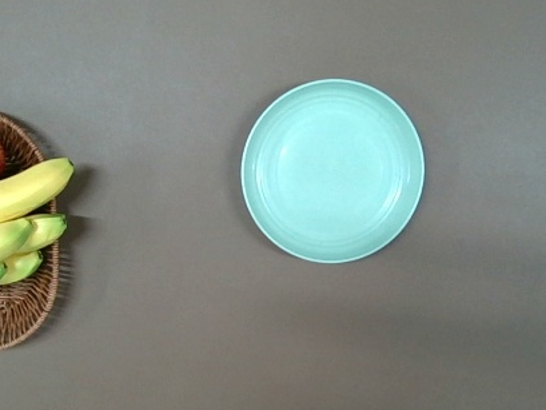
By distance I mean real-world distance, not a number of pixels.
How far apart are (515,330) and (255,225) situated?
336mm

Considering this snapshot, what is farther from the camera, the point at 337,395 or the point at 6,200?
the point at 337,395

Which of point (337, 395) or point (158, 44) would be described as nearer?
point (158, 44)

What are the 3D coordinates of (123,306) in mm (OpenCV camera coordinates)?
(-179, 121, 604)

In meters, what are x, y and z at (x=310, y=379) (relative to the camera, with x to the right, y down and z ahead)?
(0.045, 0.213, 0.615)

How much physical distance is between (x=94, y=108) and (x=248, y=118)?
0.17 m

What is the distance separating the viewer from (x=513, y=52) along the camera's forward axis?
0.59m

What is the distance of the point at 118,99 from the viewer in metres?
0.58

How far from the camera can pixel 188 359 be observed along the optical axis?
0.61 metres

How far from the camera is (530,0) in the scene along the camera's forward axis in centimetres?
58.5

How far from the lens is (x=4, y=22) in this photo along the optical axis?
1.884 ft

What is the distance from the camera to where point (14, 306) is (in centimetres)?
59.4

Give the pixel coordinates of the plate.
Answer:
(331, 170)

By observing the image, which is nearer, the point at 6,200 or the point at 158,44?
the point at 6,200

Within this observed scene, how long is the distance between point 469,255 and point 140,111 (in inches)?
16.20

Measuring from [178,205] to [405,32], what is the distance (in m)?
0.32

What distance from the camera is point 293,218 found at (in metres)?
0.59

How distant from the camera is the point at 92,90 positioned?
0.58 meters
